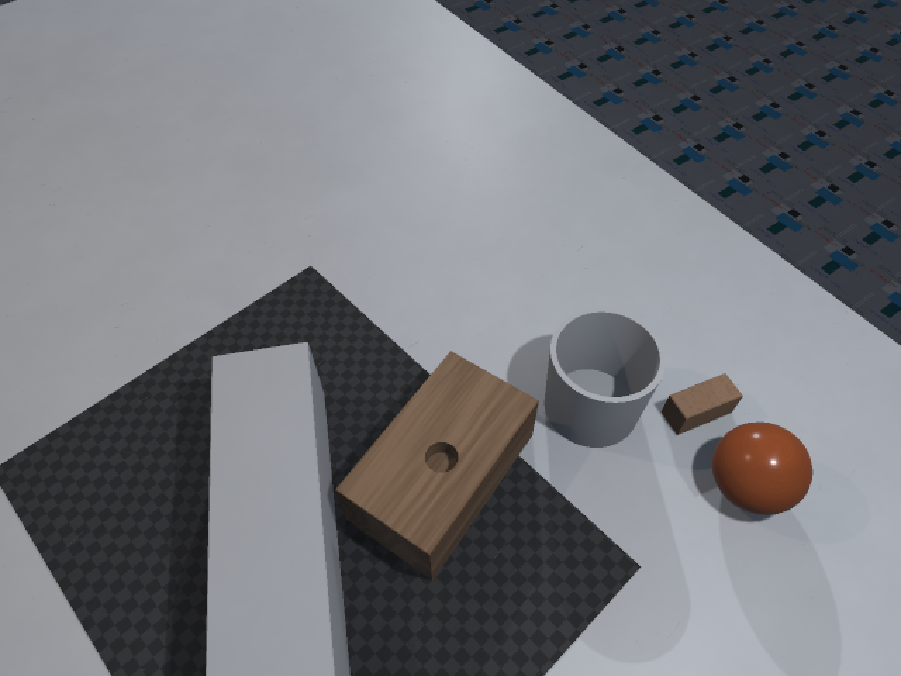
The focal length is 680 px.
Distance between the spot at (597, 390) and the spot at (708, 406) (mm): 86 mm
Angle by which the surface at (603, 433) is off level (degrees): 87 degrees
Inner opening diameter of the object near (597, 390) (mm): 74 mm
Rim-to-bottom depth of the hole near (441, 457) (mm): 16 mm
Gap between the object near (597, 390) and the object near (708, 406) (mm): 17 mm
